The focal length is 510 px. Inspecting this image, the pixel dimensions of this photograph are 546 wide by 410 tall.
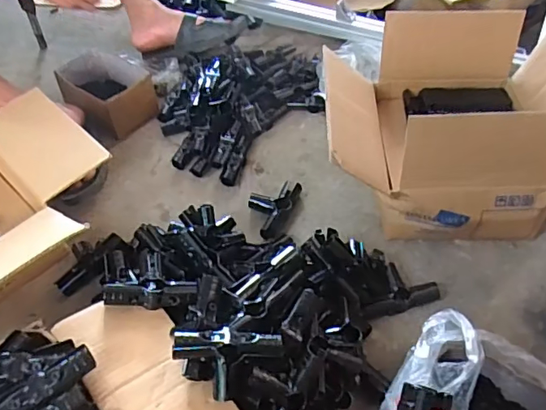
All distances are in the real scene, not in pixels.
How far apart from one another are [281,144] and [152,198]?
1.004 ft

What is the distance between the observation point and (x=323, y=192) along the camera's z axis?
1.051m

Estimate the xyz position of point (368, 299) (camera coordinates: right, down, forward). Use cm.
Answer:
(15.8, 15.6, 84.6)

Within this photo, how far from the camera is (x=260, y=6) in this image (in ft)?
4.302

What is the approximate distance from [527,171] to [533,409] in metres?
0.371

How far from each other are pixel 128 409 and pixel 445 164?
1.950 ft

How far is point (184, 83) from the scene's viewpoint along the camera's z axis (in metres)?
1.256

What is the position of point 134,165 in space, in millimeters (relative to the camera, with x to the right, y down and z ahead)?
(-297, -84, 1101)

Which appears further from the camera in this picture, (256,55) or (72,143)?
(256,55)

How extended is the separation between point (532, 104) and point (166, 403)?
2.824ft

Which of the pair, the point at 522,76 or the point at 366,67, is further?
the point at 366,67

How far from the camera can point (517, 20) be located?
1003 millimetres

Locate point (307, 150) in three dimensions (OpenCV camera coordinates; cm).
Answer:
(7.7, -12.1, 113.9)

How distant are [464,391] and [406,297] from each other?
232mm

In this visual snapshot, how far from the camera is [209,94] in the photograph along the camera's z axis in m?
1.176

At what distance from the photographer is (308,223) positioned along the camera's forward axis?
99.2 centimetres

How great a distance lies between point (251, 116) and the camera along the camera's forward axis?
1.128 metres

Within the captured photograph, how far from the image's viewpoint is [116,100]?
111.0 cm

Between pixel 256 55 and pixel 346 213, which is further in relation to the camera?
pixel 256 55

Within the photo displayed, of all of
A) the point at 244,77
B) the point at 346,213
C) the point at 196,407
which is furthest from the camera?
the point at 244,77

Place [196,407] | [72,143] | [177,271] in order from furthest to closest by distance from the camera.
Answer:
[72,143] → [177,271] → [196,407]

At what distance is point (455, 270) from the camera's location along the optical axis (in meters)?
0.927

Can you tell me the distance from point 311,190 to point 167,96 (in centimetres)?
44.1
